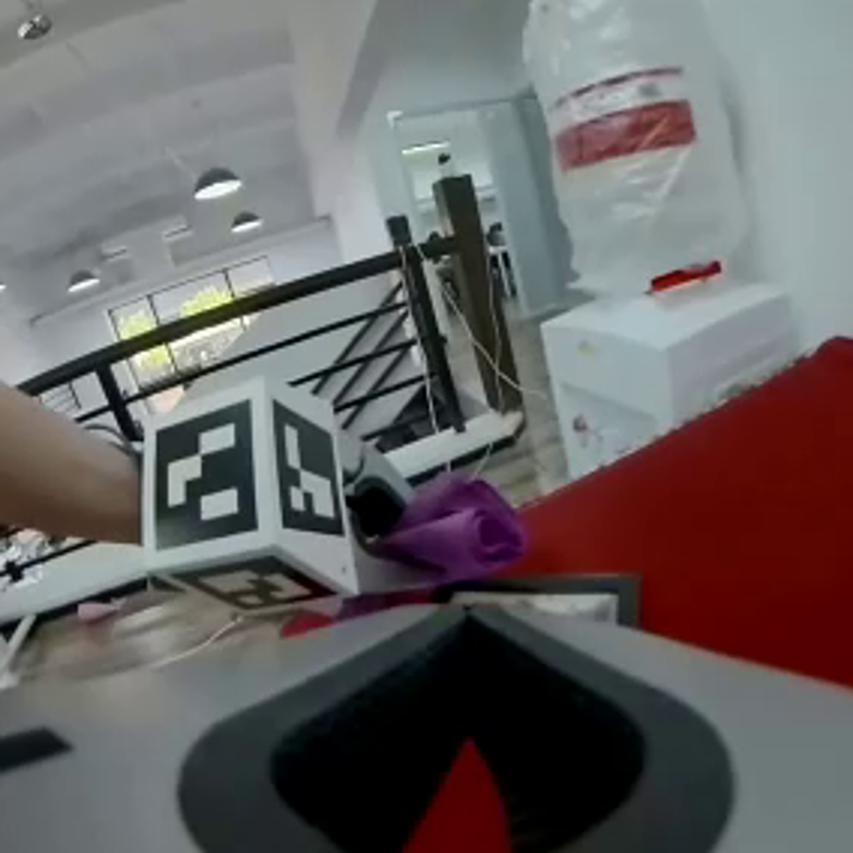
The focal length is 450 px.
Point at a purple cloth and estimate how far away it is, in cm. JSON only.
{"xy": [461, 530], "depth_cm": 26.7}
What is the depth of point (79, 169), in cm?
414.1
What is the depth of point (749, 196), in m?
0.63
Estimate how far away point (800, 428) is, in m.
0.41
